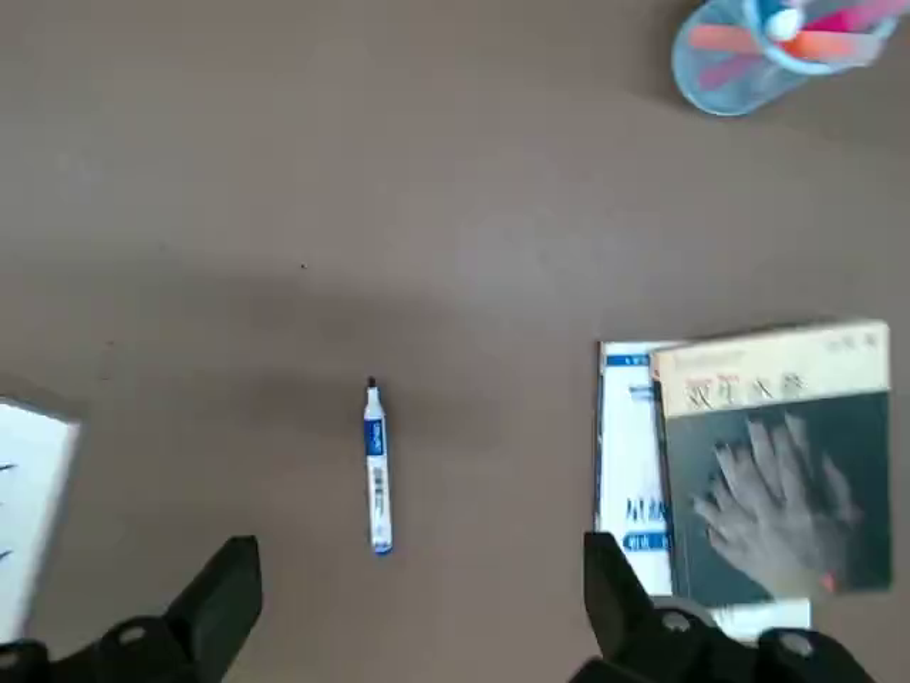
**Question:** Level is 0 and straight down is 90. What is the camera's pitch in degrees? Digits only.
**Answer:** 84

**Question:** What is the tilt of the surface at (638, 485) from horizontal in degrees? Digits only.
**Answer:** 3

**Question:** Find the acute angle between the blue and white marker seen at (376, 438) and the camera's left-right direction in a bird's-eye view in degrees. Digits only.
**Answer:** 89

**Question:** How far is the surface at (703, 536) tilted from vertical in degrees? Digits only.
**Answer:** 85

